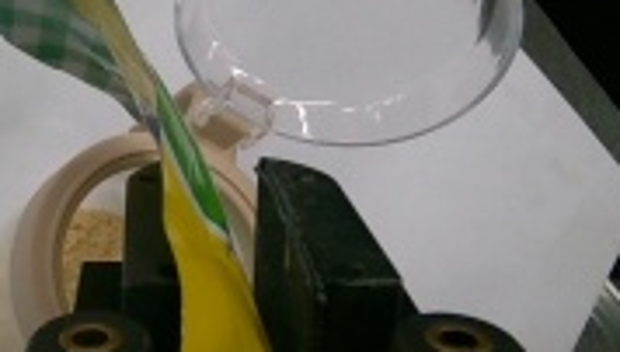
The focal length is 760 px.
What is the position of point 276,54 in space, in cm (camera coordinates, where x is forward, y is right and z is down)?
(20.8, -1.0, -3.3)

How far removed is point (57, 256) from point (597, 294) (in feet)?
1.136

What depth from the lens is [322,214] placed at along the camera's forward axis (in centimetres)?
9.5

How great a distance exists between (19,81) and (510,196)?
267mm

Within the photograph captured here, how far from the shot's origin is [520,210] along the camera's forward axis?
0.433 meters

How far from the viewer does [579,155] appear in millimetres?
476

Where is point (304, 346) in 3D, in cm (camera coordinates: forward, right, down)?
(8.3, -0.1, 1.9)

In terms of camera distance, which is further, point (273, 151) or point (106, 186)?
point (273, 151)

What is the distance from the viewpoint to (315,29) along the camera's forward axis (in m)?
0.203

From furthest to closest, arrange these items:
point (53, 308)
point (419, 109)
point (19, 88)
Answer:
point (19, 88) → point (419, 109) → point (53, 308)

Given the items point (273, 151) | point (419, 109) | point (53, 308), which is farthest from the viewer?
point (273, 151)

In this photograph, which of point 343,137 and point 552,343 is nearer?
point 343,137

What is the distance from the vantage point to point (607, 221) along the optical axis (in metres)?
0.471

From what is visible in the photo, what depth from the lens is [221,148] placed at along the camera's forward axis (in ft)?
0.736

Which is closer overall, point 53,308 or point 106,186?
point 53,308

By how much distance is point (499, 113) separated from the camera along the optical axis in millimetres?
446

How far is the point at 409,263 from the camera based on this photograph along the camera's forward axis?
1.241ft

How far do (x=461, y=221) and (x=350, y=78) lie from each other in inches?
8.26

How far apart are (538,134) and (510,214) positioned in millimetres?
57

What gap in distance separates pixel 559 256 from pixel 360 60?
0.887ft

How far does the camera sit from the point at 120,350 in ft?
0.232

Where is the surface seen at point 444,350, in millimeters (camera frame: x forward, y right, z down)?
(78, 13, 17)

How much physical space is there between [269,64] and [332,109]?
0.022 metres
